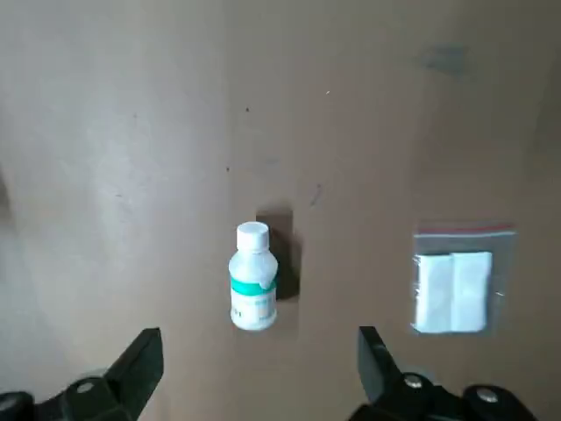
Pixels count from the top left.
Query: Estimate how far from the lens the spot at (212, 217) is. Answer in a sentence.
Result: Relative to the camera, the spot at (212, 217) sits at a depth of 33.4 centimeters.
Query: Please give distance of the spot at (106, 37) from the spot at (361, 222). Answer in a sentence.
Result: Between the spot at (106, 37) and the spot at (361, 222), the distance is 27.4 centimeters.
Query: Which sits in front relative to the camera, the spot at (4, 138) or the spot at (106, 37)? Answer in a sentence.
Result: Of the two, the spot at (4, 138) and the spot at (106, 37), the one nearest the camera is the spot at (106, 37).
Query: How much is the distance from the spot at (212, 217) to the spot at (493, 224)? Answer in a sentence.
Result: The distance from the spot at (212, 217) to the spot at (493, 224) is 26.3 centimeters.
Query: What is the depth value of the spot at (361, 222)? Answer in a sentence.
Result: The depth of the spot at (361, 222) is 32.1 centimeters.
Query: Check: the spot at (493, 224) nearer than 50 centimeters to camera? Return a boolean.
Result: True
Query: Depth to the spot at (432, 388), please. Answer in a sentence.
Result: Seen from the camera, the spot at (432, 388) lies at a depth of 9.4 centimeters.
